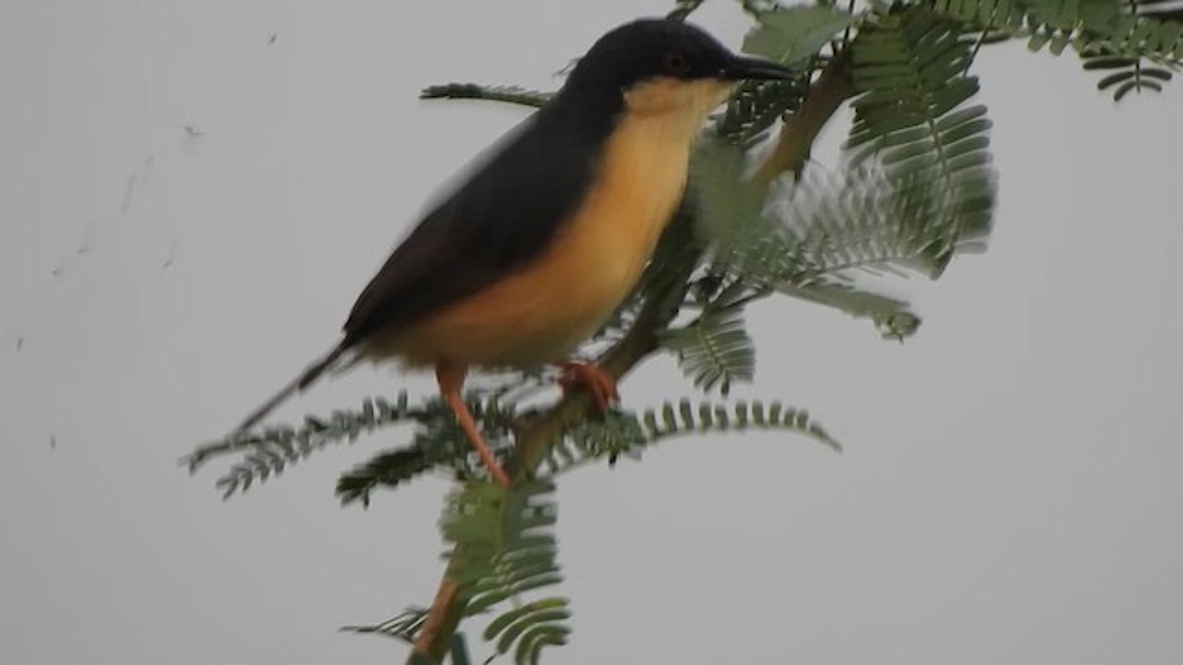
<question>Say how far the bird near (x=548, y=224) is from the surface at (x=891, y=194).</question>
<answer>around 3.4 inches</answer>
<question>Say how far the surface at (x=712, y=305) is from the surface at (x=389, y=470).</question>
<answer>around 2.2 inches</answer>
<question>Compute the depth of the bird near (x=548, y=224) in camera coordinates.</question>
<answer>around 15.2 inches</answer>
